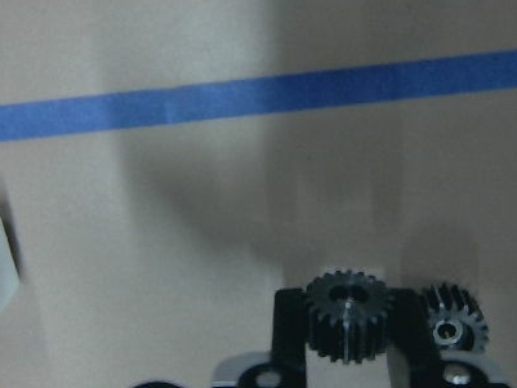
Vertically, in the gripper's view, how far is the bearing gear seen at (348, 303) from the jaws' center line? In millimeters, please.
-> Up by 13 millimetres.
